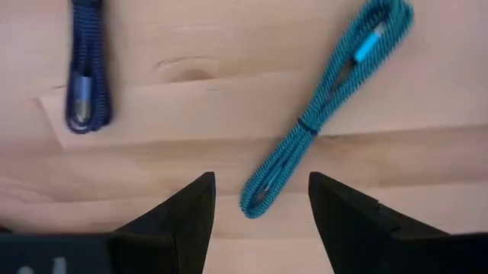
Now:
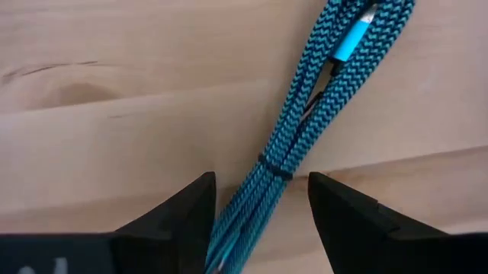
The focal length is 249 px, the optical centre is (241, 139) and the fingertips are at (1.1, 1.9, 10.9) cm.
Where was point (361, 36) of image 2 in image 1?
[373, 43]
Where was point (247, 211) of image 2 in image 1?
[287, 152]
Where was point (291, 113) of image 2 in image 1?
[320, 93]
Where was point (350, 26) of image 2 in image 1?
[366, 35]
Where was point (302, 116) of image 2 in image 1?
[327, 96]
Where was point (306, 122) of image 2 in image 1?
[329, 100]
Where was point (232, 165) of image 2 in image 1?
[281, 123]
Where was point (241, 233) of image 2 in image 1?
[281, 168]
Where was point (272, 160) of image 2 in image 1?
[306, 121]
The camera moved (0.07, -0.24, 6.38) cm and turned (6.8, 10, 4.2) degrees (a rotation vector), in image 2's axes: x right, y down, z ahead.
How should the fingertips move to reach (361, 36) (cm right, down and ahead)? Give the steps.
Same point in image 1: (373, 43)
Lens distortion: small
Without the rotation = (373, 43) rotated by (-6.8, -10, -4.2) degrees = (312, 74)
Disparity in x = 312 - 361 = -49 px
Pixels from centre = 312 - 241 = 71 px
Depth = (focal length · move right - pixels from centre · move ahead) / disparity = (249 · 0.07 - 71 · 6.38) / (-49) = (17.43 - 452.98) / (-49) = -435.55 / (-49) = 8.9 cm
Right of the camera = (x - centre x) · depth / focal length = (361 - 241) · 8.9 / 249 = 4.3 cm
Down from the camera = (y - centre y) · depth / focal length = (36 - 139) · 8.9 / 249 = -3.7 cm
From the fingertips = (right, down, depth) - fingertips = (4.3, -3.7, 8.9) - (1.1, 1.9, 10.9) = (3.2, -5.6, -2.0) cm
Between the fingers? no
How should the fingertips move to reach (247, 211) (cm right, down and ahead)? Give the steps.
Same point in image 1: (287, 152)
Lens distortion: small
Without the rotation = (287, 152) rotated by (-6.8, -10, -4.2) degrees = (245, 180)
Disparity in y = 180 - 211 = -31 px
Pixels from centre = 180 - 139 = 41 px
Depth = (focal length · move down - pixels from centre · move ahead) / disparity = (249 · (-0.24) - 41 · 6.38) / (-31) = (-59.76 - 261.58) / (-31) = -321.34 / (-31) = 10.4 cm
Right of the camera = (x - centre x) · depth / focal length = (247 - 241) · 10.4 / 249 = 0.3 cm
Down from the camera = (y - centre y) · depth / focal length = (211 - 139) · 10.4 / 249 = 3.0 cm
From the fingertips = (right, down, depth) - fingertips = (0.3, 3.0, 10.4) - (1.1, 1.9, 10.9) = (-0.8, 1.1, -0.5) cm
Between the fingers? yes
